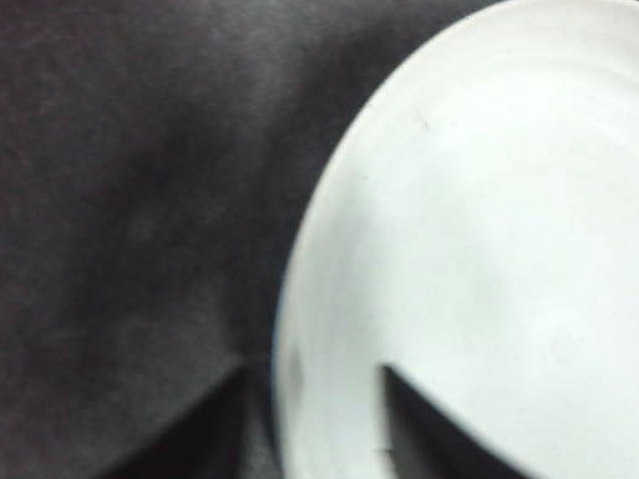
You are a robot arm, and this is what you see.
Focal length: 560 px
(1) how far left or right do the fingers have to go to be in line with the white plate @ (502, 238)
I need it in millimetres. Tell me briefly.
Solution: From here, 59 mm to the right.
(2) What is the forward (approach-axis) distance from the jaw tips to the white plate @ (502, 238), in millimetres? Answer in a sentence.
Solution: The white plate @ (502, 238) is 67 mm ahead.
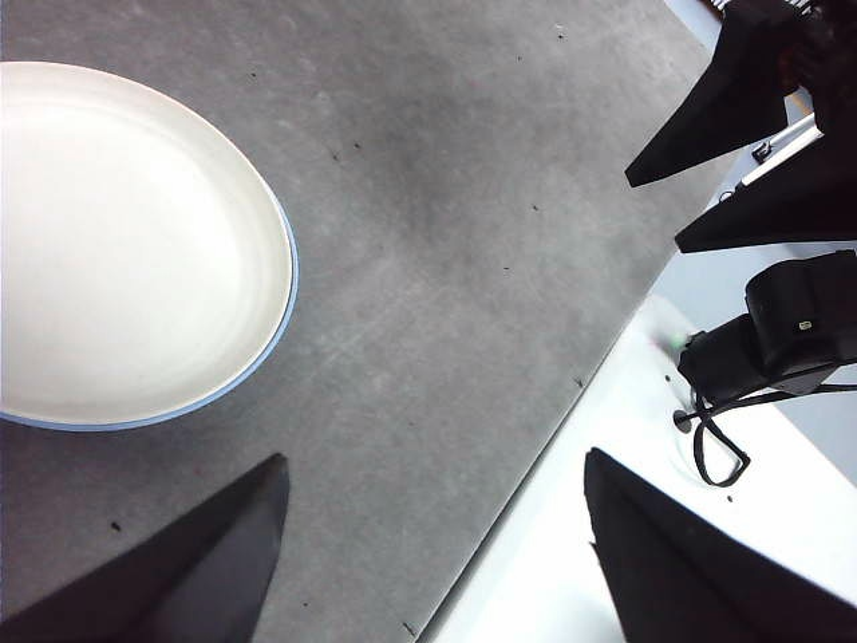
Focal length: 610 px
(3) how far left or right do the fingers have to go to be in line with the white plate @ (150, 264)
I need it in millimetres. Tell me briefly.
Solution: From here, 161 mm to the left.
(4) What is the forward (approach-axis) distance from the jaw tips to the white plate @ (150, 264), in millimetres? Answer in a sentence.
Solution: The white plate @ (150, 264) is 225 mm ahead.
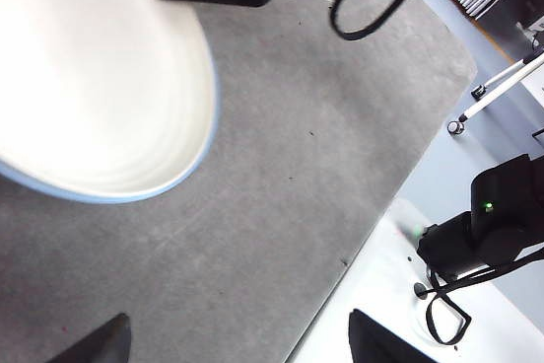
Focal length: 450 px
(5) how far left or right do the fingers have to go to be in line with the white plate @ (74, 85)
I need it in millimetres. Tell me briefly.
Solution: From here, 109 mm to the left.
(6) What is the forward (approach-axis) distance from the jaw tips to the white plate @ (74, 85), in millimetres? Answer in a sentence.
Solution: The white plate @ (74, 85) is 196 mm ahead.
